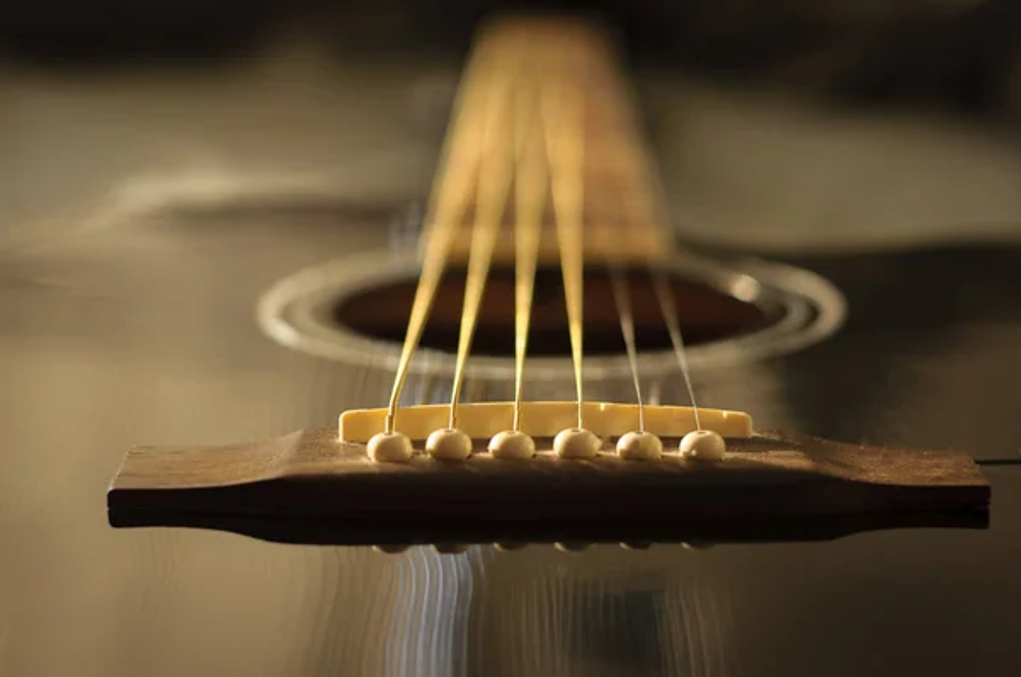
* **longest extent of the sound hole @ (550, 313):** 3.9 inches
